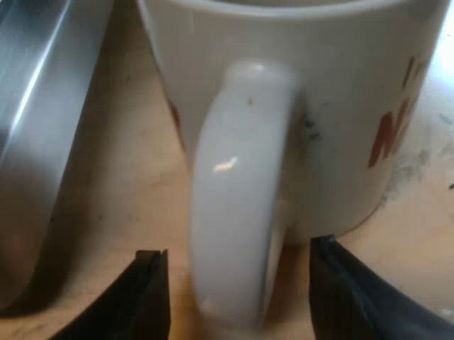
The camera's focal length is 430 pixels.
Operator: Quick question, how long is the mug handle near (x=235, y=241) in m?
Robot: Best guess, 0.055 m.
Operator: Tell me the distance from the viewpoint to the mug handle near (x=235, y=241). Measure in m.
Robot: About 0.079 m.
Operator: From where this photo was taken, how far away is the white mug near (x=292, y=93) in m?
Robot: 0.091 m, roughly.
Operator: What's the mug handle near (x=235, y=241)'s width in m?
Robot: Just about 0.016 m.
